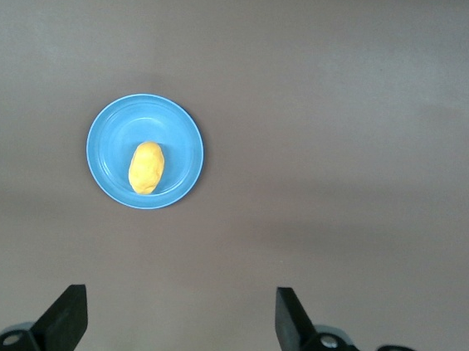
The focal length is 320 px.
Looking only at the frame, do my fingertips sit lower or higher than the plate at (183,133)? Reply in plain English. In the frame, the fingertips appear lower than the plate at (183,133).
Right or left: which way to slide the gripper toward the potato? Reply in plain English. Confirmed: left.
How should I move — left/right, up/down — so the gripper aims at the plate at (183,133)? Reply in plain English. The offset is 0.023 metres left and 0.088 metres up.
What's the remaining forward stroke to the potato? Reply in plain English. Looks like 0.361 metres.
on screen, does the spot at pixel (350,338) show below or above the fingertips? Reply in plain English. In the picture, the spot at pixel (350,338) is below the fingertips.
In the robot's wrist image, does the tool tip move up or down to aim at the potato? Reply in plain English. Up, in the camera frame.
